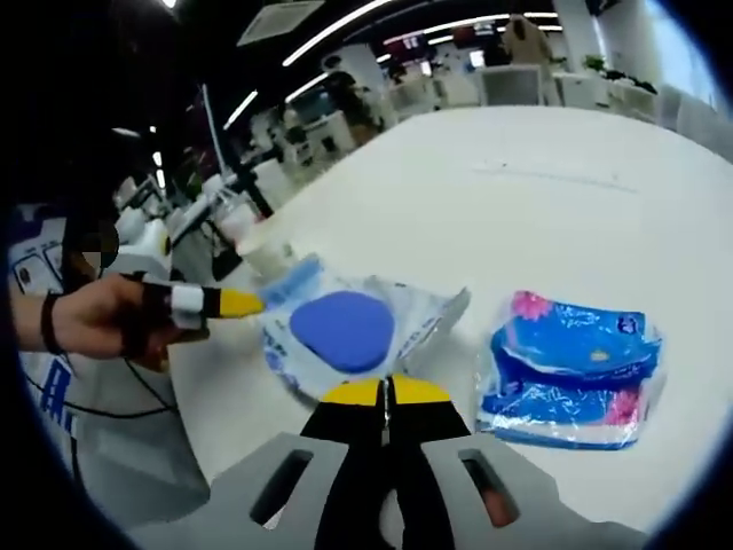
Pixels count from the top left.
Query: From the camera, how far is the table at (551, 196)?
Result: 24.2cm
Query: Compute the depth of the blue tissue pack at (572, 372) in camera coordinates.
Result: 9.8cm
Query: What is the depth value of the spot at (401, 324)?
Result: 15.4cm
Query: How much distance lies between the table at (551, 196) and the blue tissue pack at (572, 372), point to point?
Result: 23.7cm
